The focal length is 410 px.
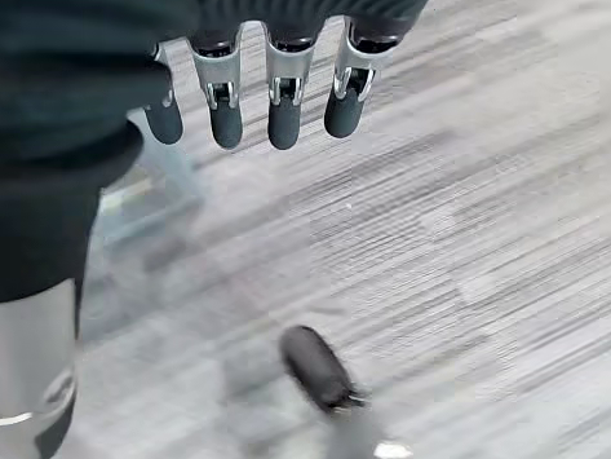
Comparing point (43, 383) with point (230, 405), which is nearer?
point (43, 383)

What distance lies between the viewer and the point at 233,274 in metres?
0.570

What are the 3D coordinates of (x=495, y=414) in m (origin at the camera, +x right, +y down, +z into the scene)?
(0.253, 0.250, 0.592)

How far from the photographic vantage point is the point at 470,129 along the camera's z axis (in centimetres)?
65.1

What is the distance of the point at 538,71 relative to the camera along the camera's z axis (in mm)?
677

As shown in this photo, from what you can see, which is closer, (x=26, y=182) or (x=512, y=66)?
(x=26, y=182)

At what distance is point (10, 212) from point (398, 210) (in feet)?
1.952

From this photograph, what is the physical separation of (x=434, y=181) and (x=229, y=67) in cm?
54.8

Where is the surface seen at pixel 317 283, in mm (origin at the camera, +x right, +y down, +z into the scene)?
(15, 77, 583)

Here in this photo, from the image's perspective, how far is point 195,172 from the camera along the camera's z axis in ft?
1.919

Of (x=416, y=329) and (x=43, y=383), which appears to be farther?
(x=416, y=329)

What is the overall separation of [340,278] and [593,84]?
1.594ft

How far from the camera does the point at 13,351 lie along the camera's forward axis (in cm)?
5.8

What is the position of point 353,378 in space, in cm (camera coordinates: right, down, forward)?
(6.3, 20.1, 56.6)

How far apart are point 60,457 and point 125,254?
27.8 cm

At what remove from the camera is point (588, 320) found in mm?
631

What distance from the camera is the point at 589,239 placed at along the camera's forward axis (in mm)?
647

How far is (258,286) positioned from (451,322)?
27.2 cm

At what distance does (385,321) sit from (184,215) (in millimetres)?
321

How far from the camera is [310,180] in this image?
1.994 feet

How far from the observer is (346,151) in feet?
2.042
